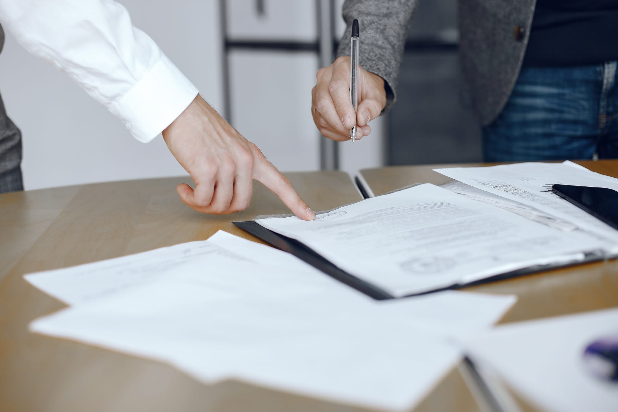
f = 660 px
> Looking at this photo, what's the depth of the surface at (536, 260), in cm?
51.6 cm
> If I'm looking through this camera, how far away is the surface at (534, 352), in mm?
405 mm
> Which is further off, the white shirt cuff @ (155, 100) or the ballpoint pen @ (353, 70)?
The ballpoint pen
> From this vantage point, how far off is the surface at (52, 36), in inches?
25.5 in
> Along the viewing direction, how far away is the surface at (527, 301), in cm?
47.9 cm
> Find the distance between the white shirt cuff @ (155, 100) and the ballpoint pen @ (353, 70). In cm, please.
25.6 cm
